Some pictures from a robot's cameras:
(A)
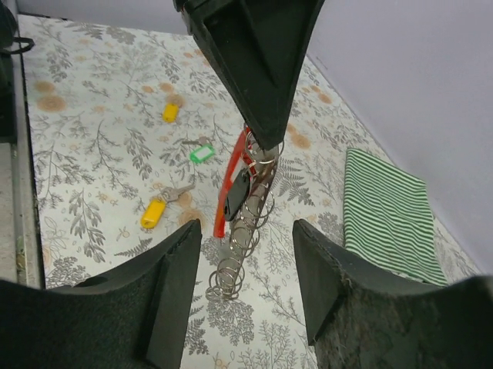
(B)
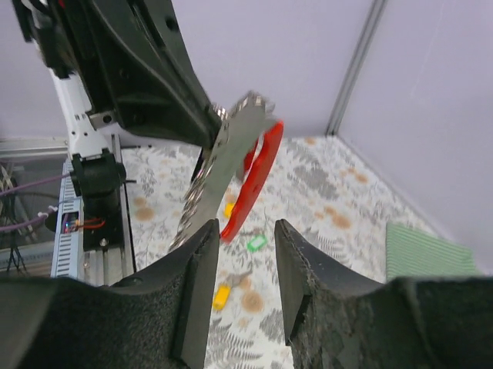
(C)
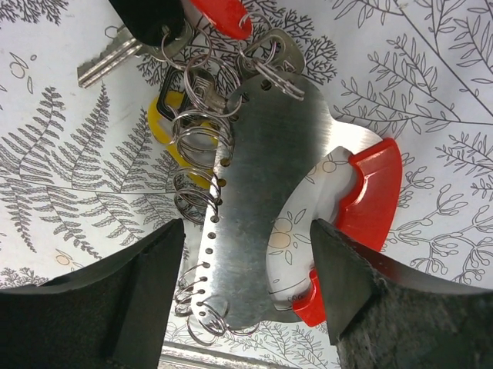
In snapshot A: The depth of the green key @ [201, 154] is 51.2 centimetres.
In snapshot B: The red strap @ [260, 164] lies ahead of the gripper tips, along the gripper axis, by 5.4 centimetres.
